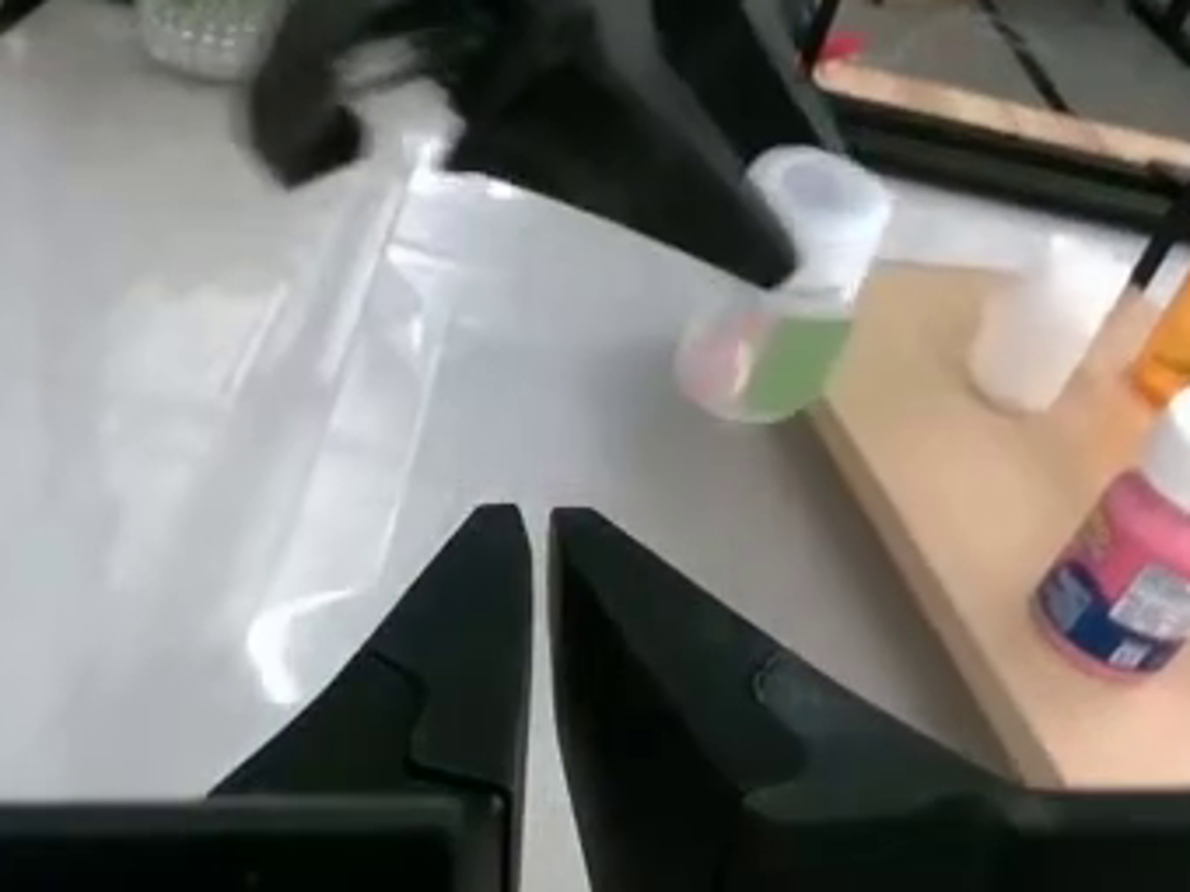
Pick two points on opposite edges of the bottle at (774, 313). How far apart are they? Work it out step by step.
Real size ≈ 6.9 cm
Edge pixels: (732, 419), (837, 156)
Size in pixels = √((837 − 732)² + (419 − 156)²) = 283 px
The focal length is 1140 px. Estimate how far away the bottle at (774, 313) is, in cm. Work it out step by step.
Depth = focal length × real size ÷ size in pixels = 1140 × 6.9 ÷ 283 = 27.8 cm
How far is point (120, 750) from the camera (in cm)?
30.2
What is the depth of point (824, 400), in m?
0.408
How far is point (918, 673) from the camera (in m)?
0.372
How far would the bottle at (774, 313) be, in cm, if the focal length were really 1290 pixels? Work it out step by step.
Depth = focal length × real size ÷ size in pixels = 1290 × 6.9 ÷ 283 = 31.5 cm
